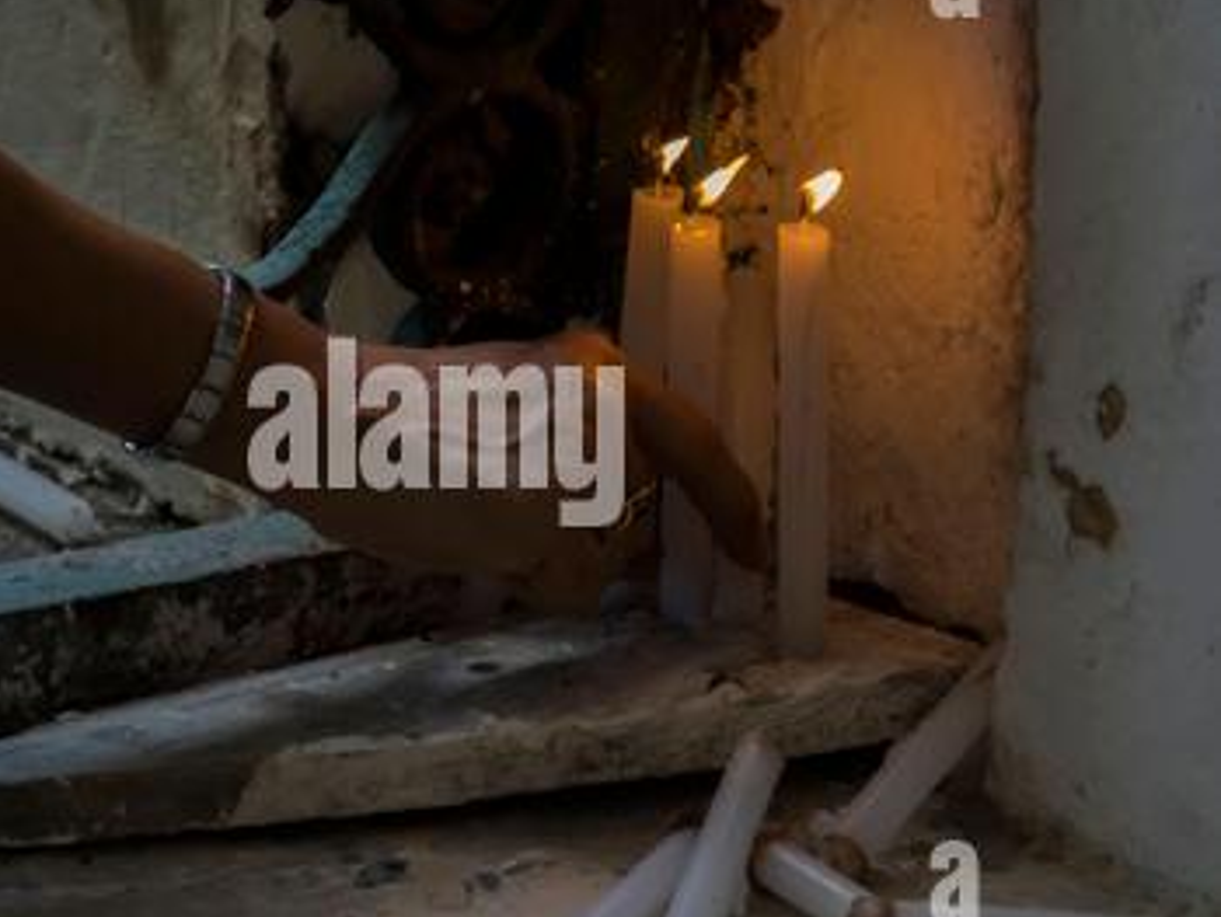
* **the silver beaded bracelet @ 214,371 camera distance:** 1.17m
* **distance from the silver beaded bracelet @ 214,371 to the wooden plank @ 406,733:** 0.16m
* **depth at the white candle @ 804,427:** 1.30m
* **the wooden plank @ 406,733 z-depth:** 1.27m
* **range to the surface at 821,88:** 1.35m
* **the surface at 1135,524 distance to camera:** 1.23m
